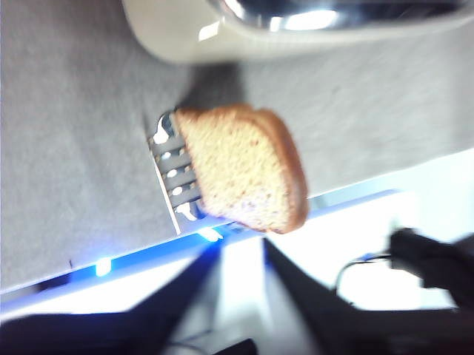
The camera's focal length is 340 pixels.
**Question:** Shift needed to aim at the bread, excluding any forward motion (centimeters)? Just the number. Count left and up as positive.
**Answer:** (+0.2, +0.1)

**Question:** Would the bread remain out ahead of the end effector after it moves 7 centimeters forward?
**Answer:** Yep

